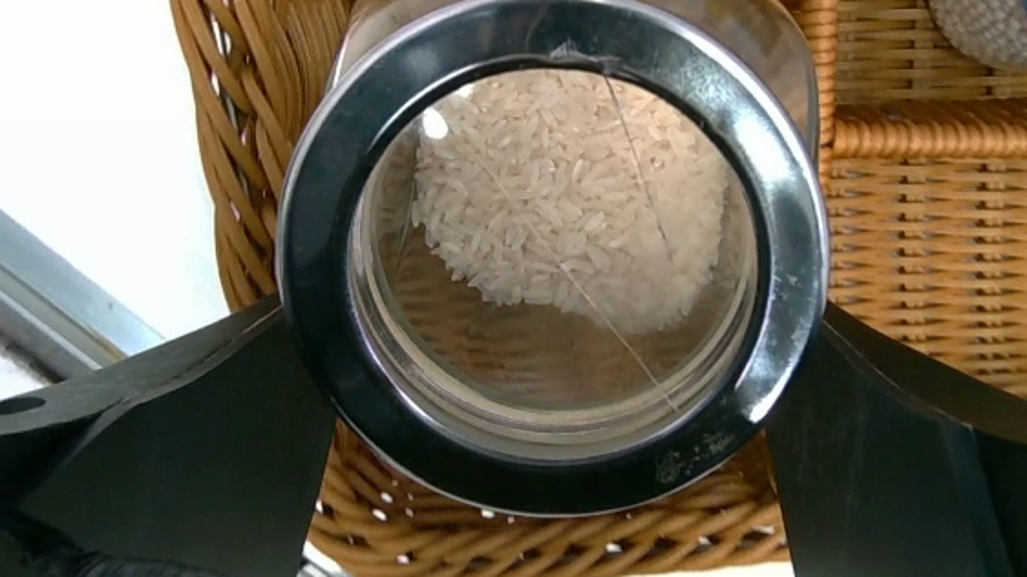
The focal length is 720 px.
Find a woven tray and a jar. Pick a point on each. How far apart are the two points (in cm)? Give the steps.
Woven tray: pixel (1000, 201), depth ~ 22.2 cm
Jar: pixel (554, 234), depth ~ 10.9 cm
Offset in the image plane ~ 13.5 cm
Depth offset = 22.2 - 10.9 = 11.3 cm
Distance = sqrt(offset in the image plane**2 + depth offset**2) = sqrt(13.5**2 + 11.3**2) = 17.6 cm
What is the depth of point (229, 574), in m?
0.10
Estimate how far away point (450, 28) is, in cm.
8.9
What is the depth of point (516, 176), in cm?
10.6
